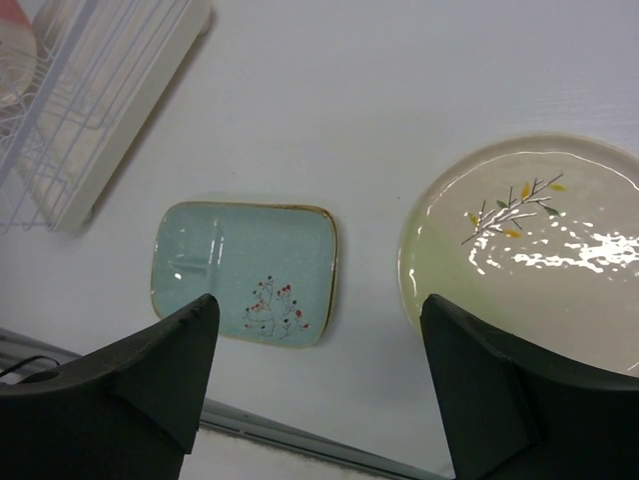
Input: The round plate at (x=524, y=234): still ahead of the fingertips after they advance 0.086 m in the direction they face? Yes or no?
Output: Yes.
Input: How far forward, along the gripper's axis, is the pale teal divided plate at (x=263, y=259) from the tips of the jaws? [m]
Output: Around 0.172 m.
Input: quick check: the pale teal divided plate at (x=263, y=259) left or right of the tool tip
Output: Left.
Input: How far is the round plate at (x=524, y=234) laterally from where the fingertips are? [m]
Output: Right 0.163 m.
